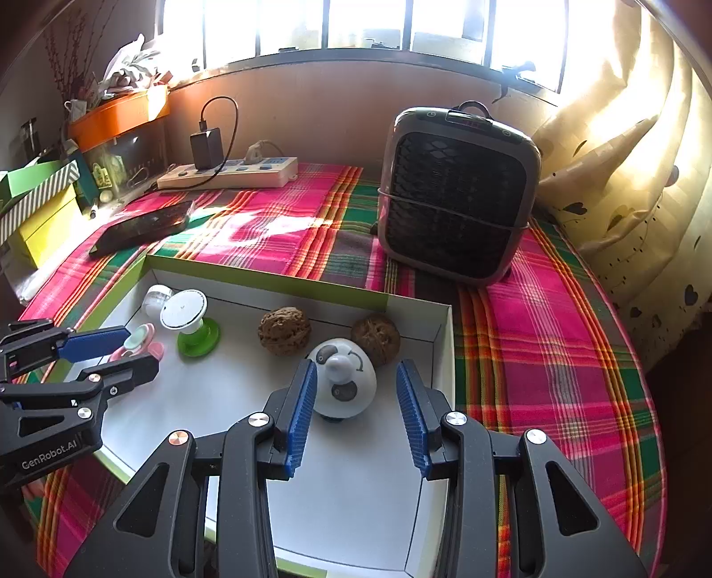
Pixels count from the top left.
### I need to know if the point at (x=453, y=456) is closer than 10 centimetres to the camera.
Yes

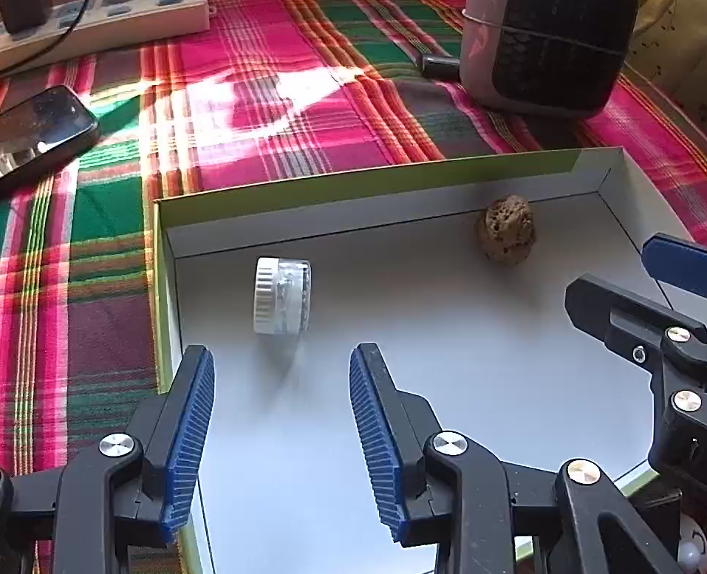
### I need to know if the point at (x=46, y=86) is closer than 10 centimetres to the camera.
No

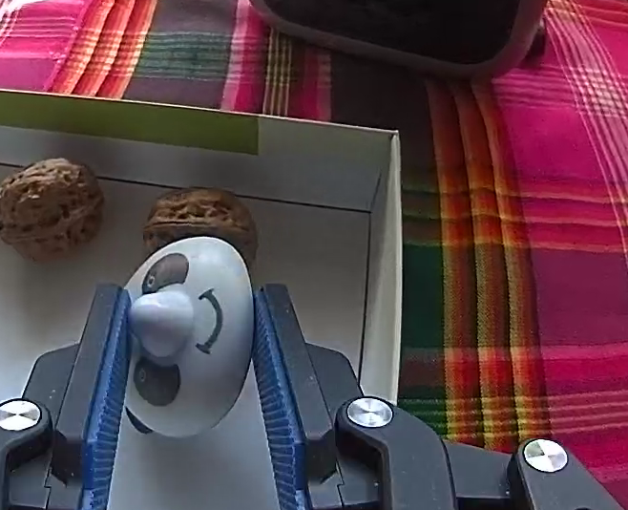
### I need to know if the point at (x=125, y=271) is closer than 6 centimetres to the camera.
No

